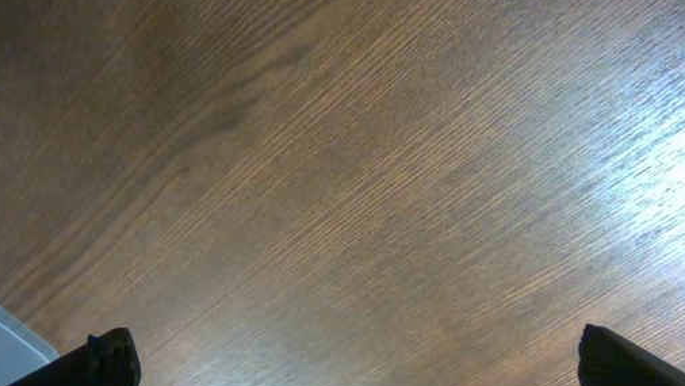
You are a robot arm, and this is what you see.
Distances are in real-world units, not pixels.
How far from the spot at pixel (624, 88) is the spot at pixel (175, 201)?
25.1 centimetres

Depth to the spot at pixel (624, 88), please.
21.4 centimetres

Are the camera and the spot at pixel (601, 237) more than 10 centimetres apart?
yes

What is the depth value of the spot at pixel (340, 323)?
28.1 centimetres

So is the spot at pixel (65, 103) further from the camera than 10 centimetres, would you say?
yes

